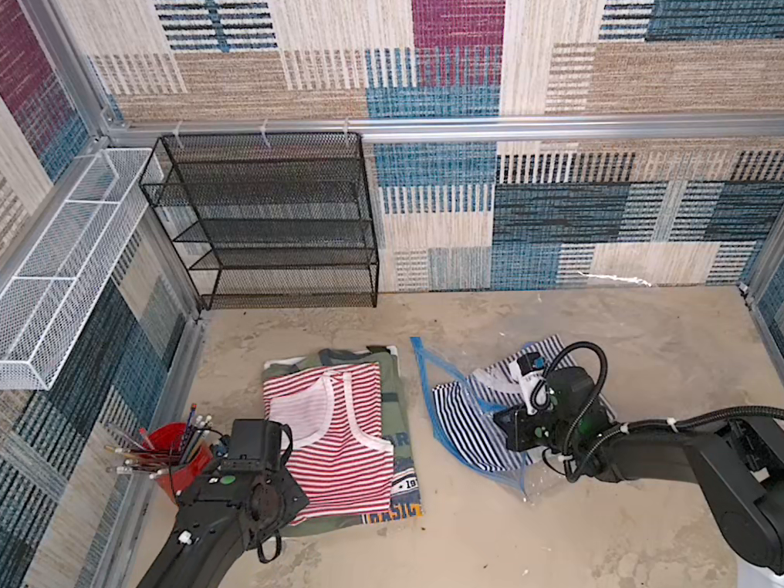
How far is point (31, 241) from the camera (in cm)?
76.4
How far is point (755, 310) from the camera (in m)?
1.260
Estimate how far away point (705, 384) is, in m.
1.076
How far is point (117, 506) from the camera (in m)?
0.990
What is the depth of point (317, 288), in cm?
125.2
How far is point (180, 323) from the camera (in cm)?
124.5
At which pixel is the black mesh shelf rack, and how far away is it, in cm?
(253, 214), 111.1 cm
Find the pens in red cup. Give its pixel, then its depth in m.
(145, 460), 0.871 m
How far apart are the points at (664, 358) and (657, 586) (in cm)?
44.3
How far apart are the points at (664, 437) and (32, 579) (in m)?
0.838
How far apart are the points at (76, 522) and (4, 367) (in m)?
0.304
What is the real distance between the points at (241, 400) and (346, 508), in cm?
32.6
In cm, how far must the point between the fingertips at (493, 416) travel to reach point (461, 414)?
6.9
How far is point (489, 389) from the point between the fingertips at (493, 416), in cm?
8.0
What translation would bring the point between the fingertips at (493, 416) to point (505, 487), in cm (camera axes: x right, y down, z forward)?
1.5, 10.6, -6.4
